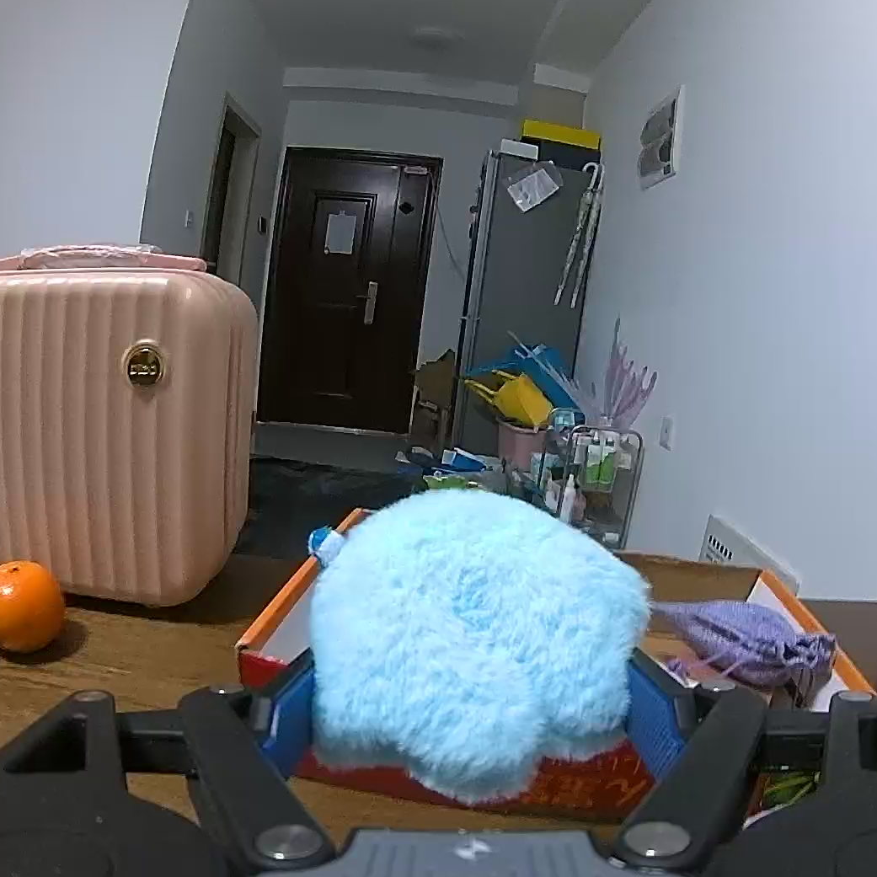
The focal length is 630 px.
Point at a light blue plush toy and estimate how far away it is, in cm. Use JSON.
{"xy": [476, 631], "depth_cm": 13.3}
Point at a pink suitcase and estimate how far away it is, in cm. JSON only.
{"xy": [68, 418], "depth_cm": 34.6}
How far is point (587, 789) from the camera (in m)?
0.27
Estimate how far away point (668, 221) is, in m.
1.90
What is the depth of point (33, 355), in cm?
32.9
